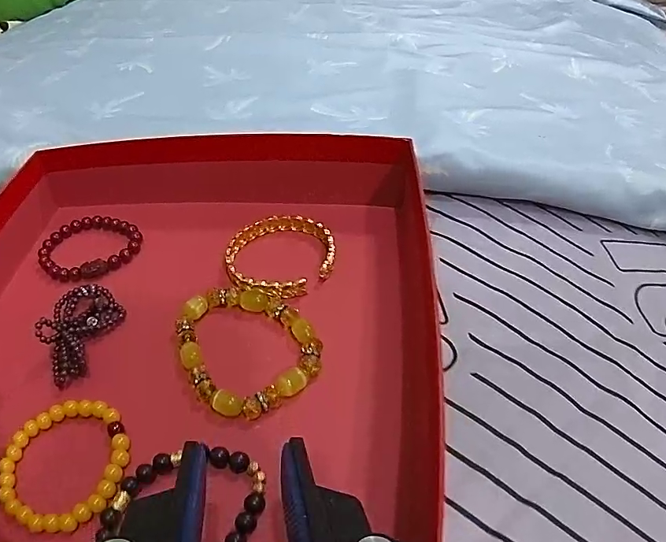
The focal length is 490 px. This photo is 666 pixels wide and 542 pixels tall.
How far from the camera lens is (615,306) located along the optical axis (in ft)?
0.799

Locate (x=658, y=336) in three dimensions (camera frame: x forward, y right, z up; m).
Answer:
(0.230, 0.187, -0.028)

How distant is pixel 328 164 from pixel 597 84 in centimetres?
32.5

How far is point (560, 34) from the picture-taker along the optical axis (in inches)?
20.92

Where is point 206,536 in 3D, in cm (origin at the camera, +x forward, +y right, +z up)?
(15.5, -4.4, -9.6)

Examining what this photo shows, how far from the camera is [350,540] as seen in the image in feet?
0.261

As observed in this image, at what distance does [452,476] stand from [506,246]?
144 millimetres

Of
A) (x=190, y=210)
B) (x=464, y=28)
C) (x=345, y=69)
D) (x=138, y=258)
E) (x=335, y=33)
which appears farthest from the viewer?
(x=464, y=28)

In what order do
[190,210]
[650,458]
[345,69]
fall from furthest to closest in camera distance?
[345,69] > [190,210] > [650,458]

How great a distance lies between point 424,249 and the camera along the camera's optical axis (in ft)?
0.661

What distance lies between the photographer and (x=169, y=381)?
0.205 metres

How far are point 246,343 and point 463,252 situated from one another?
0.429 feet

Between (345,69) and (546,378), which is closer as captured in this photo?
(546,378)

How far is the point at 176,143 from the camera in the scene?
272 mm

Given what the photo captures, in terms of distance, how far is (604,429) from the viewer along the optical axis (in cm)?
19.0

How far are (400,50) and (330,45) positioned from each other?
2.48 inches

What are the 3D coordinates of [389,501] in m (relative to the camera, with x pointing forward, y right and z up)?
(0.168, 0.024, -0.084)

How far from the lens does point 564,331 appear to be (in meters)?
0.230

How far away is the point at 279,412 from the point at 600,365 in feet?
0.522

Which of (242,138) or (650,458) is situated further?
(242,138)

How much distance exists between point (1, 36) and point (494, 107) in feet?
2.491

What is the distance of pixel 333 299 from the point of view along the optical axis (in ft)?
0.790

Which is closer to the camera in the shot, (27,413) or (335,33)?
(27,413)
